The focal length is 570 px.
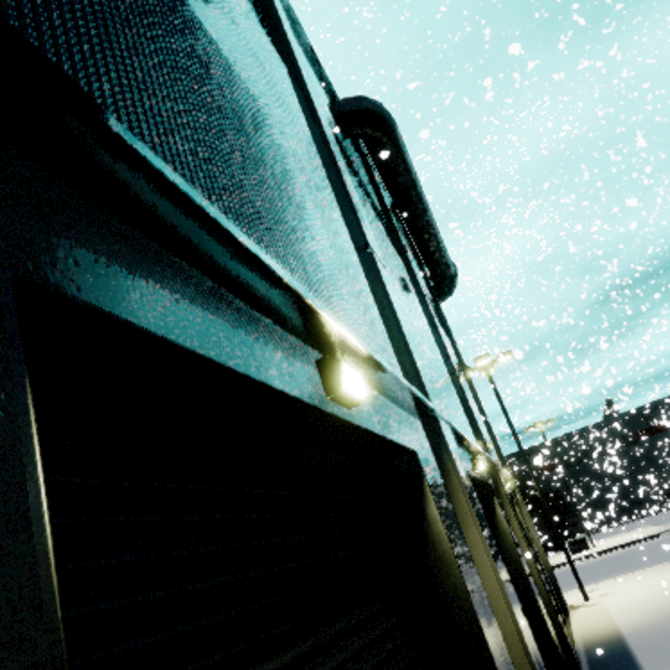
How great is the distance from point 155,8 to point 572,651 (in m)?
14.2

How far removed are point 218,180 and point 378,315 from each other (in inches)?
166

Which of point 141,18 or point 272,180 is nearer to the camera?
point 141,18

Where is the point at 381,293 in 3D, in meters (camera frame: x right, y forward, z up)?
(0.62, 7.71, 0.52)

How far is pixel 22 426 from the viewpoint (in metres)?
1.31

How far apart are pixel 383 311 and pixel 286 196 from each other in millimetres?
2799

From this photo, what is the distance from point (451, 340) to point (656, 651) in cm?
1356

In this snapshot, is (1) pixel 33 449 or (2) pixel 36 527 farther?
(1) pixel 33 449

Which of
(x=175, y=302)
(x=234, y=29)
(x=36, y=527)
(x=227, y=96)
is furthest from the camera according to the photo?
(x=234, y=29)

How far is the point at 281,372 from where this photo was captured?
3092 mm

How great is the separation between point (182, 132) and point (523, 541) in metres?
13.0

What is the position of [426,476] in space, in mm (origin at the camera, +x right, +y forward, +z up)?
(946, 5844, -1478)

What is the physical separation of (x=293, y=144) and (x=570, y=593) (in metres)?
23.9

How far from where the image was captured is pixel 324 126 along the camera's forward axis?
8975 mm

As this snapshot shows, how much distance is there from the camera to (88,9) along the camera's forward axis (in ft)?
9.12

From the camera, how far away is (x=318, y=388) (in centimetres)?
362

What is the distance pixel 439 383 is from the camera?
11528mm

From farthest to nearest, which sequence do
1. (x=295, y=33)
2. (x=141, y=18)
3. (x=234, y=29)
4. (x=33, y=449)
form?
1. (x=295, y=33)
2. (x=234, y=29)
3. (x=141, y=18)
4. (x=33, y=449)

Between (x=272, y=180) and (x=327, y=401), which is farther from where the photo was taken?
(x=272, y=180)

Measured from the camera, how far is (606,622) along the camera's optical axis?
1626cm

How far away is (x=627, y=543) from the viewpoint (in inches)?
1462

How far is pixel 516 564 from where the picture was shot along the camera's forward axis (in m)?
12.4

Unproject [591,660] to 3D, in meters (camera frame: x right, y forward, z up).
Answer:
(5.99, 12.93, -7.60)
